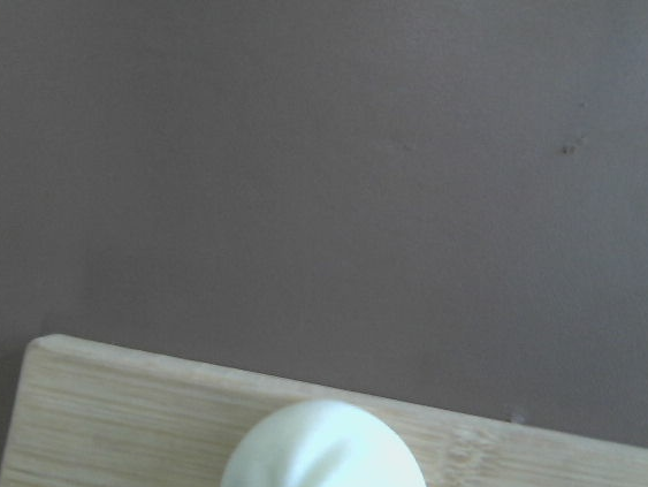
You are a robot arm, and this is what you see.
Any idea how far the spot at pixel (508,203) is from the bun at (326,459), in cm? Digits only.
10.7
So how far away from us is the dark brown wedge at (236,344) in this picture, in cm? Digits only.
not visible
